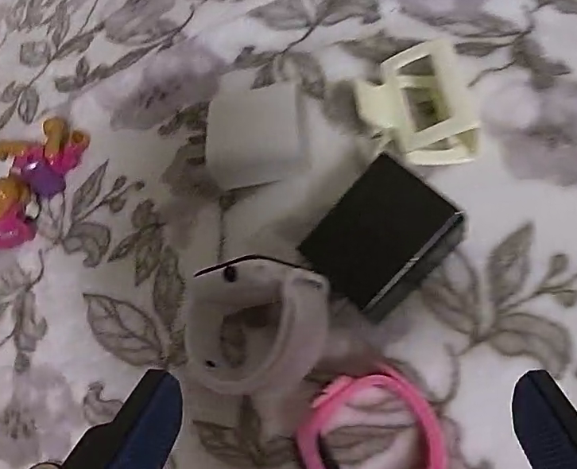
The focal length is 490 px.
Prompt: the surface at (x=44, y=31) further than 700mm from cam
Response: No.

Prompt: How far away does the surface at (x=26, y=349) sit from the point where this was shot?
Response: 225mm.

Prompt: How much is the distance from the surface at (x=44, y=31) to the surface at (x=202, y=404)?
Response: 331mm.

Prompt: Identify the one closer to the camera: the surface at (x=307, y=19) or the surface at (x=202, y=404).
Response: The surface at (x=202, y=404).

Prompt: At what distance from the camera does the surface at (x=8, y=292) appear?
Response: 243mm.

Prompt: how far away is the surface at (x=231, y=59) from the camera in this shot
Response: 263mm.

